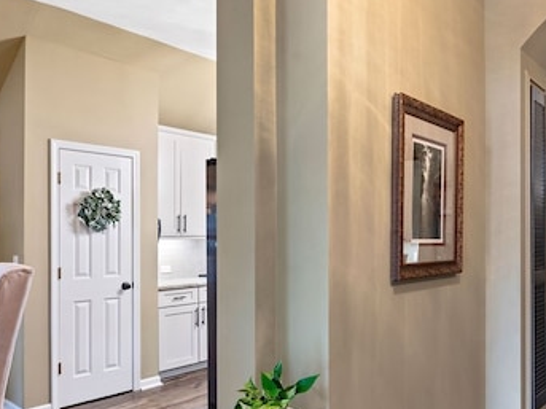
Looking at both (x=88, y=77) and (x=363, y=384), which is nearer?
(x=363, y=384)

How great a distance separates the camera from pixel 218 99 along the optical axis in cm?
202

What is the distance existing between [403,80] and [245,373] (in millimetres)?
1388

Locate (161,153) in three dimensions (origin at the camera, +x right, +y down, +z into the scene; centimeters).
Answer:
(-111, -50, 530)

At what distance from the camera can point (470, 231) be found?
2691 millimetres

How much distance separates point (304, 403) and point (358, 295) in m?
0.45

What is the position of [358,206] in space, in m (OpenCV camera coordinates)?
(0.33, 0.01, 1.91)

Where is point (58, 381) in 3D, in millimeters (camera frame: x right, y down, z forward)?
(-1634, 1364, 3932)

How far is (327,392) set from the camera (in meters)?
1.73

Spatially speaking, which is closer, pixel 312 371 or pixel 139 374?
pixel 312 371

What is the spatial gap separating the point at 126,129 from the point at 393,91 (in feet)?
9.81

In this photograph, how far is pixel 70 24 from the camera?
4022 mm

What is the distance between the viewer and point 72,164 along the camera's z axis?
4183mm

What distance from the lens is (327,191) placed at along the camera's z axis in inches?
70.5

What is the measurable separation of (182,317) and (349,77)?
372 cm

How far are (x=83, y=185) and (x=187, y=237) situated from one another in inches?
62.6

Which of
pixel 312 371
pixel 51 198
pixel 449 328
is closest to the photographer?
pixel 312 371

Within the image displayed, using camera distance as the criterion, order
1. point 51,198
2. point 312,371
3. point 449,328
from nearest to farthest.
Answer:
point 312,371 < point 449,328 < point 51,198

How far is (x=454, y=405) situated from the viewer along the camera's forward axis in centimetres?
244

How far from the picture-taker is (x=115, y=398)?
4.19 metres

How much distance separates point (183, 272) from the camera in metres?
5.79

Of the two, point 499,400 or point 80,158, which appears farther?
point 80,158

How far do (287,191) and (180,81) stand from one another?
3.44 metres
